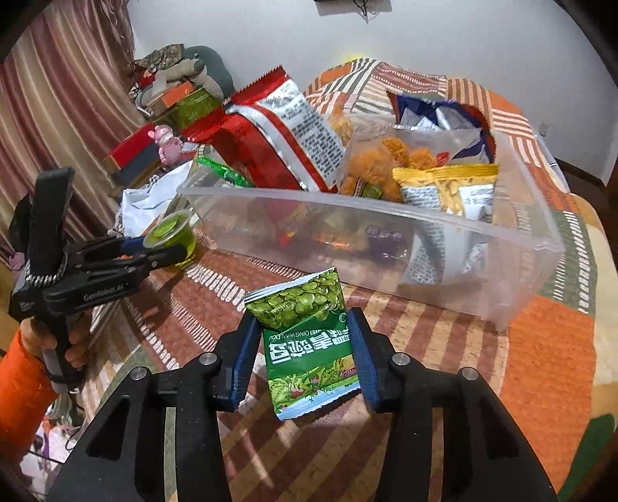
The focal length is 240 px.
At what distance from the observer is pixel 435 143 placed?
12.1cm

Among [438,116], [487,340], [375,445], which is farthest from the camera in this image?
[438,116]

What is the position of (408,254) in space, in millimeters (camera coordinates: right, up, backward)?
(53, 1, -112)

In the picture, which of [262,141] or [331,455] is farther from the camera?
[262,141]

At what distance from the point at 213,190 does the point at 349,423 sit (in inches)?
6.33

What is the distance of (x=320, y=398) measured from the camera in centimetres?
9.3

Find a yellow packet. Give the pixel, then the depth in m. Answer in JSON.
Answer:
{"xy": [452, 185], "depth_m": 0.108}

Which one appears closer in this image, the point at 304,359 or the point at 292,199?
the point at 304,359

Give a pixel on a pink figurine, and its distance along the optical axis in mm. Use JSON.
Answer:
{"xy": [168, 143], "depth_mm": 850}

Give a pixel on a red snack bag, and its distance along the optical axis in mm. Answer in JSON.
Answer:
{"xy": [278, 131], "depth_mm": 136}

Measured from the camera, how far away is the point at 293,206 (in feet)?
0.405

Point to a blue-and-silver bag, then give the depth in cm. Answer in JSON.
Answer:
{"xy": [440, 116], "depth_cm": 13.2}

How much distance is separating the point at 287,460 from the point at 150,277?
0.219 m

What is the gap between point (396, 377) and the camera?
6.9 centimetres

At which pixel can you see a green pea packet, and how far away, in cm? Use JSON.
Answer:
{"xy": [309, 348], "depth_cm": 10.2}

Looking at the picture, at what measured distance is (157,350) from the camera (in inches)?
5.98

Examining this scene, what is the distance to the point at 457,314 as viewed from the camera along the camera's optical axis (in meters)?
0.129

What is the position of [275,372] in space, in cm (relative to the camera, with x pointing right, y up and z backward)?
(-1.2, -5.1, -9.7)

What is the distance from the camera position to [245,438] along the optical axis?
3.84 inches

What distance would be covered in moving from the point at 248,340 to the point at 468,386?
8.5 centimetres

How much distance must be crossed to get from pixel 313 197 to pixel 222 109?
0.290ft

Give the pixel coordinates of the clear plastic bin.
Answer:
[386,247]

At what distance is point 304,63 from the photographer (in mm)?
1129
